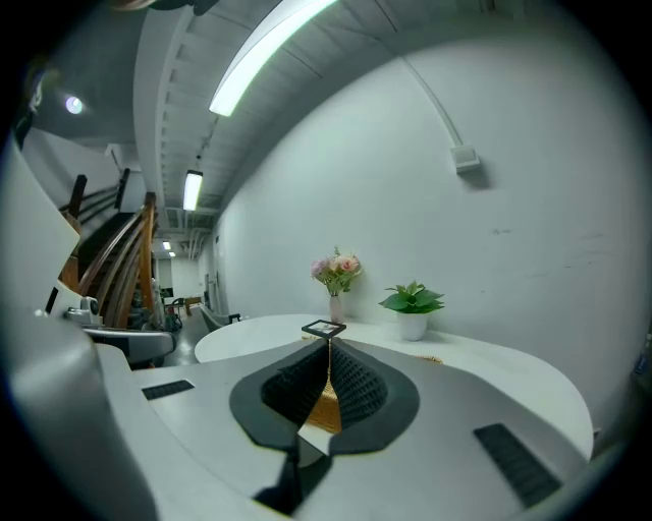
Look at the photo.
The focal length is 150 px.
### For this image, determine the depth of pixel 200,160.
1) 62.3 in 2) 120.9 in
1

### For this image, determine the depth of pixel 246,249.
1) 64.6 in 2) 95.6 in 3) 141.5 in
1

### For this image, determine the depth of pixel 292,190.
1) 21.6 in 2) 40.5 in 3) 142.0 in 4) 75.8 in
2

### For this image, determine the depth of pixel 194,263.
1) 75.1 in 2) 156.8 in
2

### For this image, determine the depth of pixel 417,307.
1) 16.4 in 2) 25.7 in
1

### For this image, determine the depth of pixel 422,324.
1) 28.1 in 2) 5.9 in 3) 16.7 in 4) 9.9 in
3

